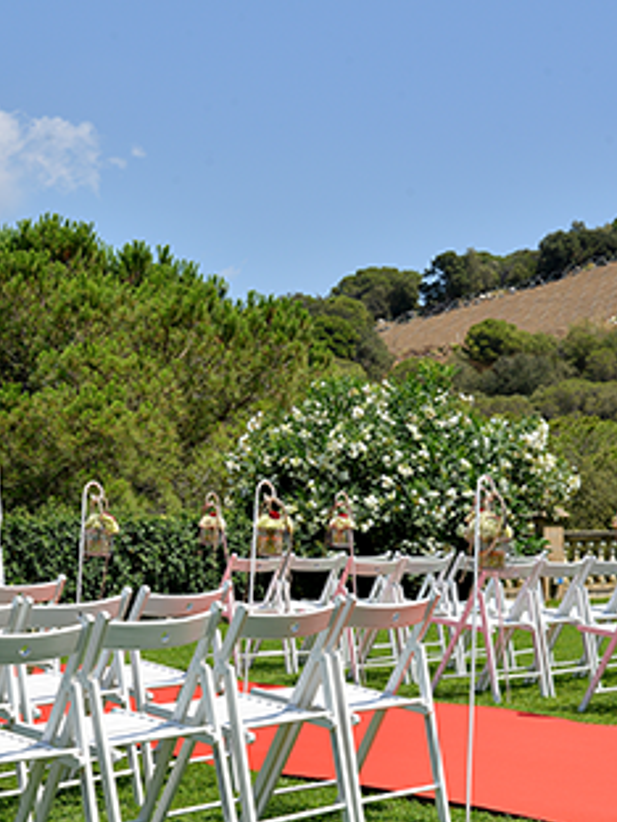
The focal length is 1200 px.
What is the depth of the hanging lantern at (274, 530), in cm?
650.0
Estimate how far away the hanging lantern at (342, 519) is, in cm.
757.4
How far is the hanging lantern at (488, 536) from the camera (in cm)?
484.0
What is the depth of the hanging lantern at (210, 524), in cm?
725.2
